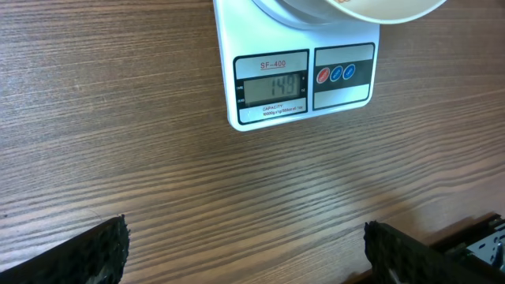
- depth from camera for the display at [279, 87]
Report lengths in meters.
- About 0.216 m from the camera.
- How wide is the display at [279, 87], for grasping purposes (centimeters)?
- Around 1.8 cm, I'd say.
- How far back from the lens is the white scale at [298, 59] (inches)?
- It's roughly 8.4 in from the lens.
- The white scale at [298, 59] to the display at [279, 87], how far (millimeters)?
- Somewhere around 28 mm.
